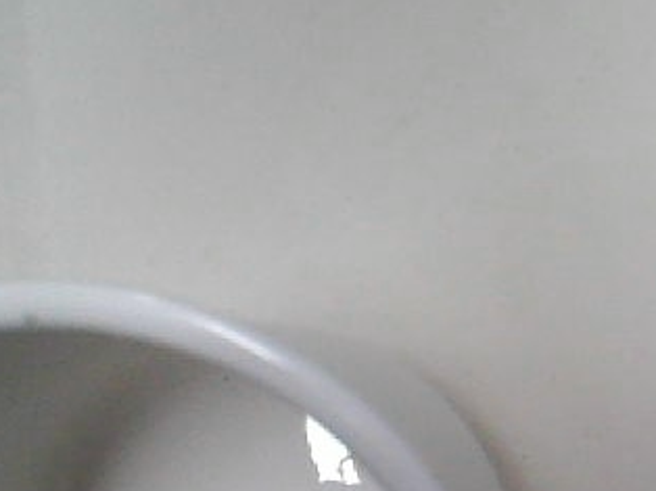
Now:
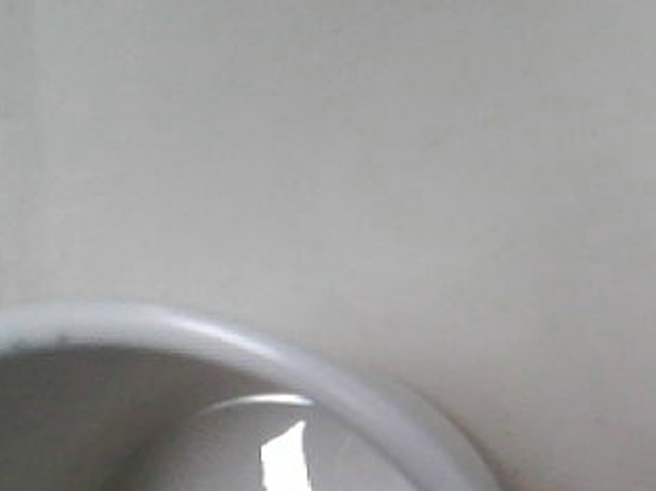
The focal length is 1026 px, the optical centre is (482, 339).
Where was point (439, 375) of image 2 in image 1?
[407, 336]
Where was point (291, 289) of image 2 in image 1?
[269, 256]
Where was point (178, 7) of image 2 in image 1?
out of view
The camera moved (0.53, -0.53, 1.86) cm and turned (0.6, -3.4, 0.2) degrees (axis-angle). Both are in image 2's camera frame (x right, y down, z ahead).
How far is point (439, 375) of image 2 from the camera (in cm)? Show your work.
In image 1: (407, 336)
Lens distortion: small
Without the rotation = (407, 336) rotated by (-0.6, 3.4, -0.2) degrees = (468, 347)
Shift in x = 468 - 439 = 29 px
Pixels from centre = 468 - 482 = -14 px
Depth = (focal length * move right - pixels from centre * move ahead) / shift = (1026 * 0.53 - (-14) * 1.86) / 29 = (543.78 - (-26.04)) / 29 = 569.82 / 29 = 19.6 cm
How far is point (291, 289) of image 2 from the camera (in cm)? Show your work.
In image 1: (269, 256)
Lens distortion: small
Without the rotation = (269, 256) rotated by (-0.6, 3.4, -0.2) degrees = (332, 268)
Shift in x = 332 - 291 = 41 px
Pixels from centre = 332 - 482 = -150 px
Depth = (focal length * move right - pixels from centre * move ahead) / shift = (1026 * 0.53 - (-150) * 1.86) / 41 = (543.78 - (-279)) / 41 = 822.78 / 41 = 20.1 cm
